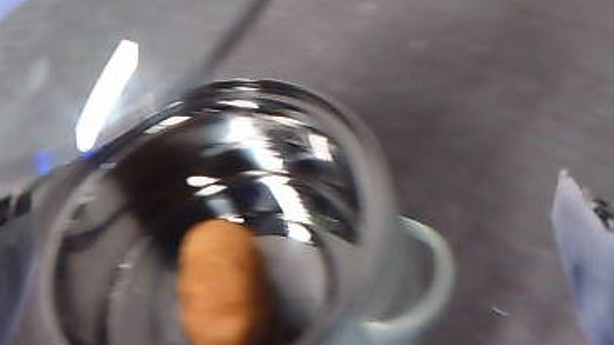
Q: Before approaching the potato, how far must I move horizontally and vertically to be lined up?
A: 5.0 cm left and 22.2 cm down should do it.
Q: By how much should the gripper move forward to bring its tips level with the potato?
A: Around 26.3 cm forward.
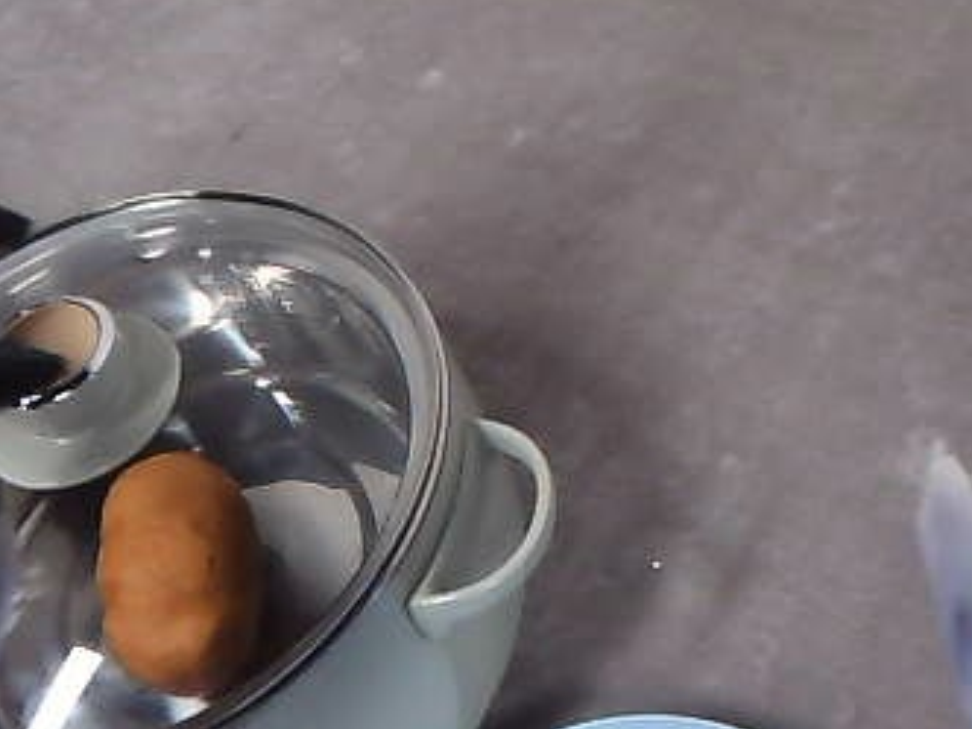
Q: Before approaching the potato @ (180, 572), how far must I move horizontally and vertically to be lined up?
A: 10.5 cm left and 19.9 cm down should do it.
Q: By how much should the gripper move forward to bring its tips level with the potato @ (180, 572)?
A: Around 27.9 cm forward.
